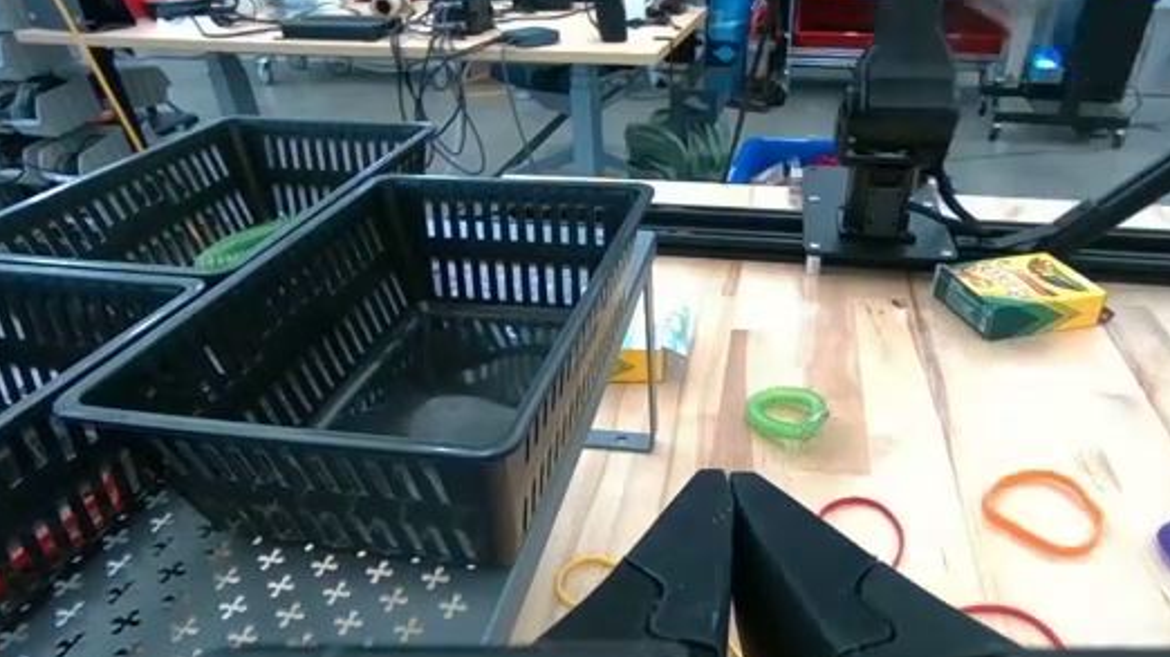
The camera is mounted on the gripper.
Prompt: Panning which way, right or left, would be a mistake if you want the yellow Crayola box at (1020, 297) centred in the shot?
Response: Left.

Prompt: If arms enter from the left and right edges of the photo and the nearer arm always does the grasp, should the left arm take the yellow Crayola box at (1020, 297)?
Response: No.

